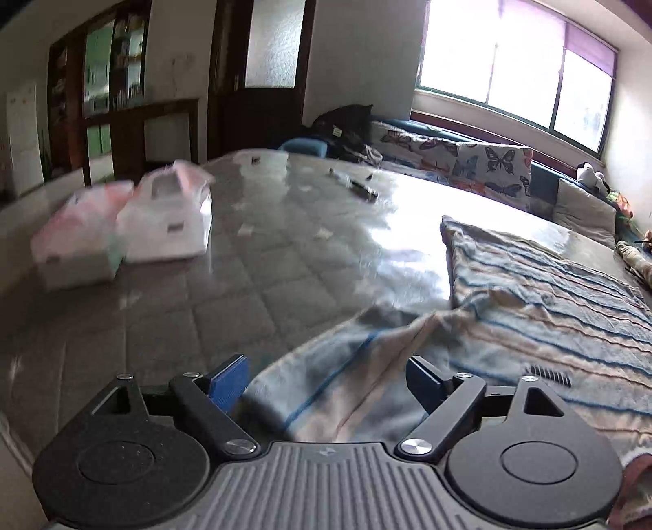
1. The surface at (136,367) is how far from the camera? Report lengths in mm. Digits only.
164
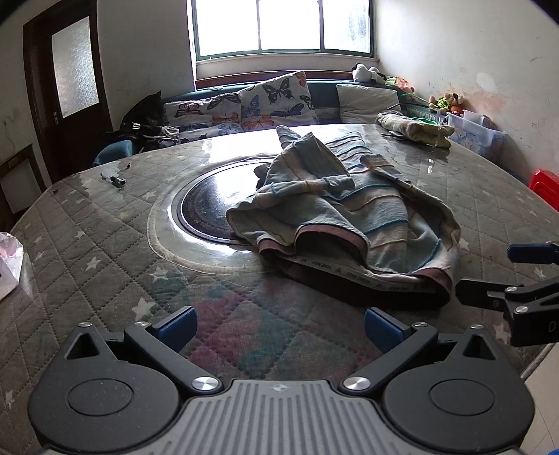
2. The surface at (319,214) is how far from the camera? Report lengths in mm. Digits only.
255
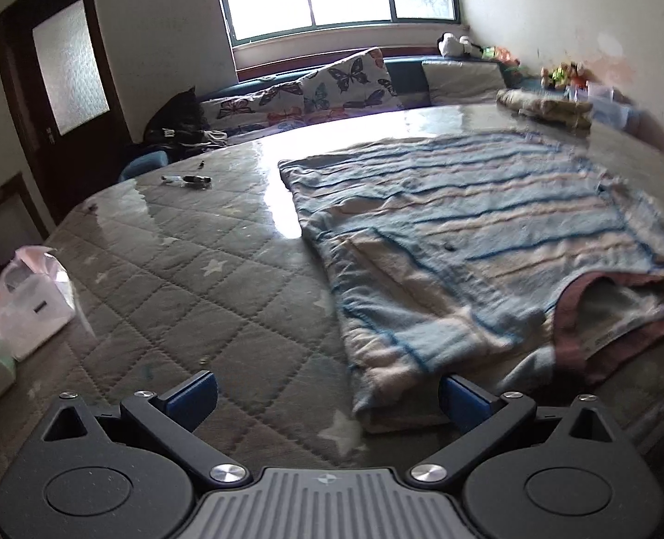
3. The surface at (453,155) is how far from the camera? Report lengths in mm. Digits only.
430
